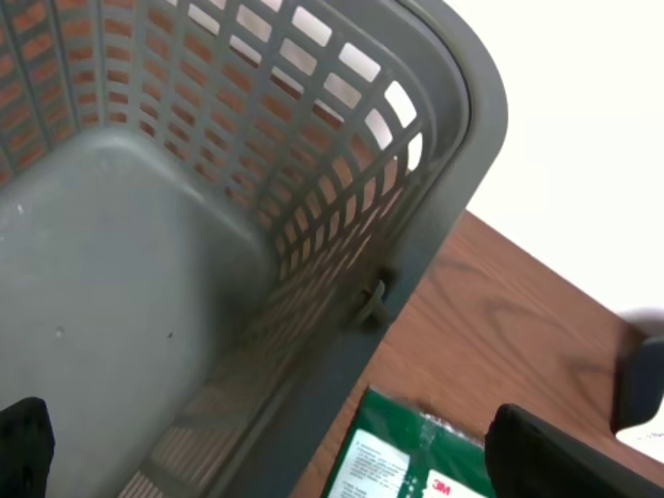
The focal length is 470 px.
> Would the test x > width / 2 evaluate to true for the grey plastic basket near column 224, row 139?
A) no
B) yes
A)
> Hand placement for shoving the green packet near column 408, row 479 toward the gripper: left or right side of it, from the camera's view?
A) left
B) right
B)
